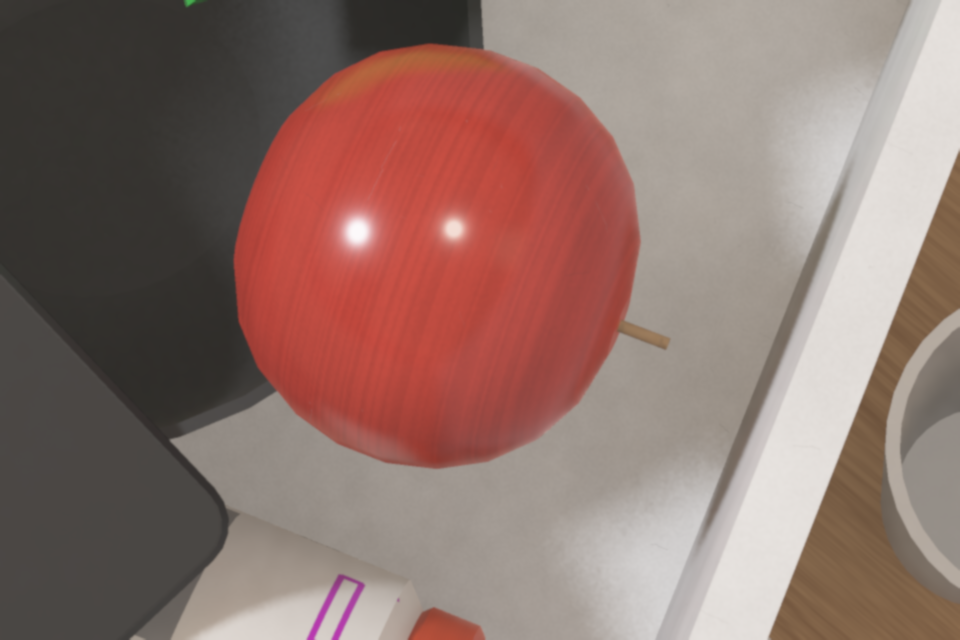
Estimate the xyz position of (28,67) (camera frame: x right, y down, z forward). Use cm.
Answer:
(-10.3, -5.8, 79.0)

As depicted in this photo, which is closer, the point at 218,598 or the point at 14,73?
the point at 218,598

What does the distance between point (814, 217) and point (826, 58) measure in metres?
0.039

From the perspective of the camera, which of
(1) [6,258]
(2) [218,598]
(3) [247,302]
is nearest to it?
(3) [247,302]

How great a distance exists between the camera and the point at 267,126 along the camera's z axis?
781 millimetres

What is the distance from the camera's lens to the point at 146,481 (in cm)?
70.1

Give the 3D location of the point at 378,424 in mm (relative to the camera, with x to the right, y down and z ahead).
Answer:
(-19, 20, 654)

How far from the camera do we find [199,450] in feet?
2.645

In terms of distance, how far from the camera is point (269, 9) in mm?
790

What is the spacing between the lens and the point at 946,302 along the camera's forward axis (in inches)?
32.11

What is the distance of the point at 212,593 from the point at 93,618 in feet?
0.099

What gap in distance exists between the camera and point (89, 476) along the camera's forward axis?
0.699 meters

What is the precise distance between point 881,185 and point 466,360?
91mm

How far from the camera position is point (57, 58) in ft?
2.594

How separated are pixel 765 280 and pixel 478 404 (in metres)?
0.179

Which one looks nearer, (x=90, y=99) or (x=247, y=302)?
(x=247, y=302)

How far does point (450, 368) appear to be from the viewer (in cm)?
64.2

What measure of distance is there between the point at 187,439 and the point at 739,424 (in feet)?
0.424

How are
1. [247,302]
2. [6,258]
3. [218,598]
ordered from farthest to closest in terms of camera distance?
[6,258] → [218,598] → [247,302]

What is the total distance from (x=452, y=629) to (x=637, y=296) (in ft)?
0.367

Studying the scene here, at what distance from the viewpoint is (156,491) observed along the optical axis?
70.1 cm

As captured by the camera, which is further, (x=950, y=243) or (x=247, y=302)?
(x=950, y=243)

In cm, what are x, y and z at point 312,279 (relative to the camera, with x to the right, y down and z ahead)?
(-3.1, -0.8, 64.4)
